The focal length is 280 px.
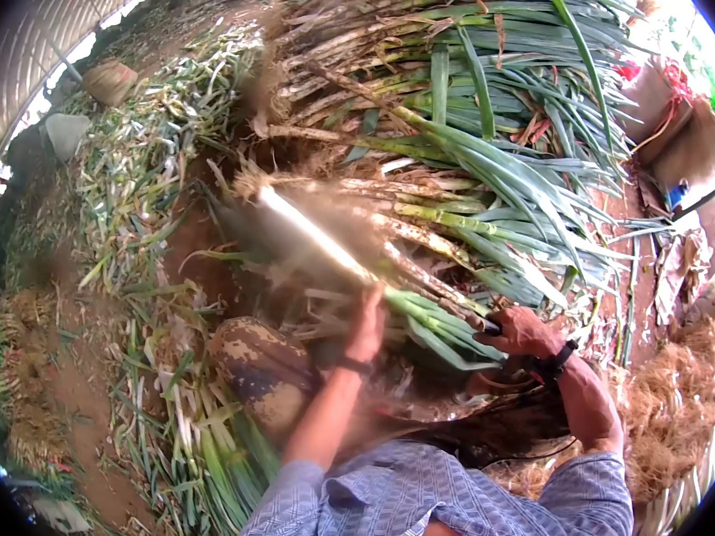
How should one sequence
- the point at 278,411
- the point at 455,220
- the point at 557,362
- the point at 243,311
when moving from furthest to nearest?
the point at 243,311, the point at 455,220, the point at 278,411, the point at 557,362

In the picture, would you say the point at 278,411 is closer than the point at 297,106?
Yes

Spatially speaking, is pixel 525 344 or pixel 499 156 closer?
pixel 525 344

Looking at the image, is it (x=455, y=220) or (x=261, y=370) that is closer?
(x=261, y=370)

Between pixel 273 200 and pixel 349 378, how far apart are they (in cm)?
32.0

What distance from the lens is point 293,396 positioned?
41.7 cm

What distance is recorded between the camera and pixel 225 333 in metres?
0.387

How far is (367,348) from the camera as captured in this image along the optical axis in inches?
18.28

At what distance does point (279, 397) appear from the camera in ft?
1.324

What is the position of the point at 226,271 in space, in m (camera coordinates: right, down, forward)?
(-0.475, 0.015, 0.914)

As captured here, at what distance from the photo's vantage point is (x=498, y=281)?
0.548 m

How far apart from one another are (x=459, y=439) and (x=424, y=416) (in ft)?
1.300

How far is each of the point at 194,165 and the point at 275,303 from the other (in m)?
0.788

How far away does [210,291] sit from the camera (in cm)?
89.6

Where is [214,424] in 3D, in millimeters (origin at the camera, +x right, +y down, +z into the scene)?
(-477, 527, 718)

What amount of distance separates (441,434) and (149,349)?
3.201 feet

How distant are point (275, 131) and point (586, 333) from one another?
120.0cm

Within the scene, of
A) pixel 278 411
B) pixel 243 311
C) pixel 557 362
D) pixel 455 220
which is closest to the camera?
pixel 557 362

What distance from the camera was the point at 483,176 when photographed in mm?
462

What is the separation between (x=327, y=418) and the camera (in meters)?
0.381

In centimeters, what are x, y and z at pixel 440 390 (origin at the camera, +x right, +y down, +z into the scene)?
(26.6, 39.4, 79.1)

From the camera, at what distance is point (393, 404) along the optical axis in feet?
2.447

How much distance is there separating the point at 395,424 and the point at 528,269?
1.327 feet
